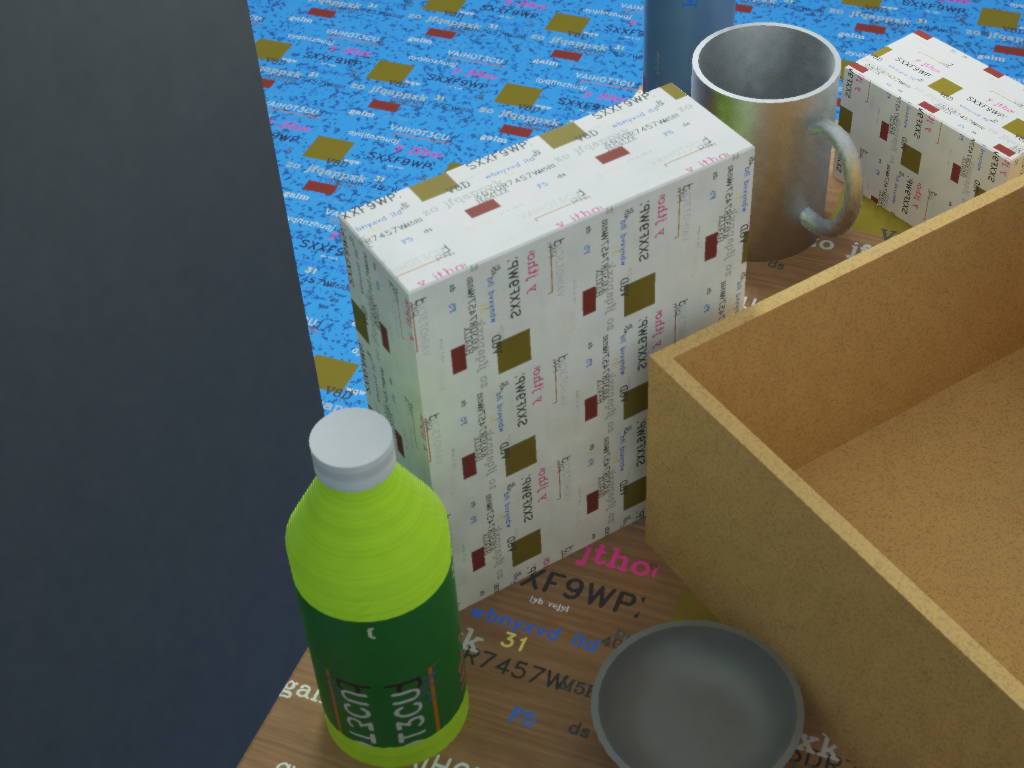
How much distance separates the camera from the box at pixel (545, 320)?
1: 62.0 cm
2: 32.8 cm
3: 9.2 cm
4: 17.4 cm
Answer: 1
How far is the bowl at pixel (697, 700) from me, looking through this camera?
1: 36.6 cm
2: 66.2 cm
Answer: 2
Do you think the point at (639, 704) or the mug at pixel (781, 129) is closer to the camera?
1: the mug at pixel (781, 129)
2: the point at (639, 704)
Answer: 2
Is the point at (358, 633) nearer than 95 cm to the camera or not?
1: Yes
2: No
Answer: 1
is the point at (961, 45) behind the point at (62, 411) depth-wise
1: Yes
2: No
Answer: 1
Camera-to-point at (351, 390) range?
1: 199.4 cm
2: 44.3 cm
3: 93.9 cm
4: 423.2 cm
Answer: 1
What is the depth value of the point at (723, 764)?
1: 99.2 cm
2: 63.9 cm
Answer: 2
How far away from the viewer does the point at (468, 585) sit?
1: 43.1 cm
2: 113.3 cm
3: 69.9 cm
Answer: 3
